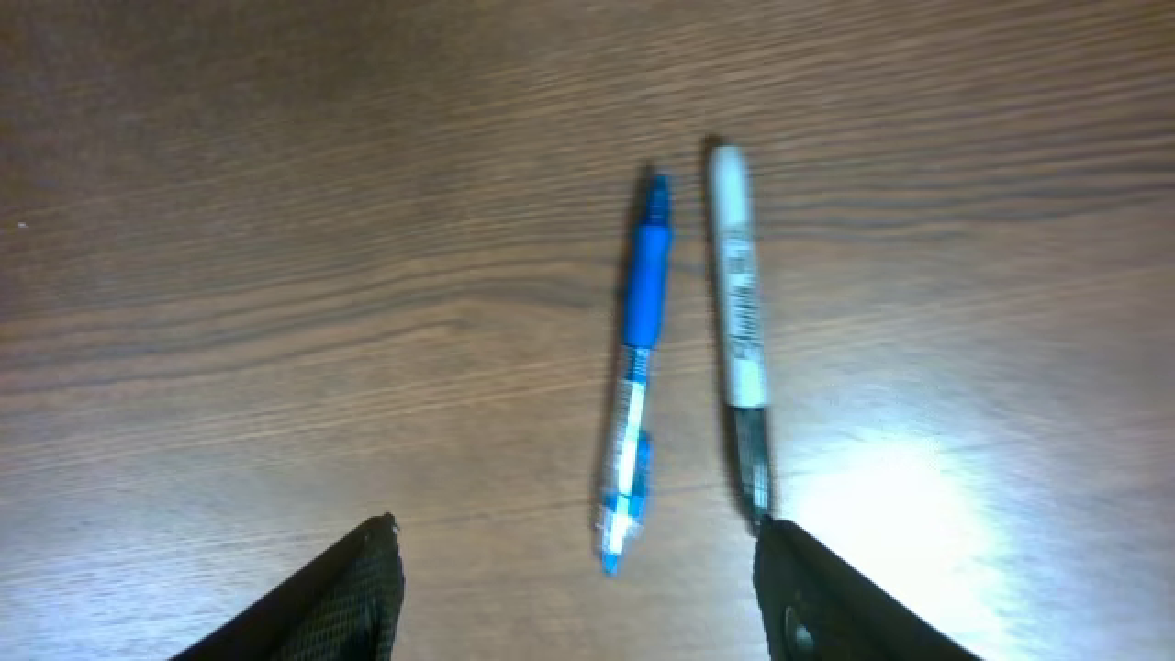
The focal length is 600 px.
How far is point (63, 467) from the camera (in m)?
0.24
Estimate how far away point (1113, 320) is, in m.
0.20
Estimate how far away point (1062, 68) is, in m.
0.19
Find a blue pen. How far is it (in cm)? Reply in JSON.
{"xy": [630, 450], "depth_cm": 21.7}
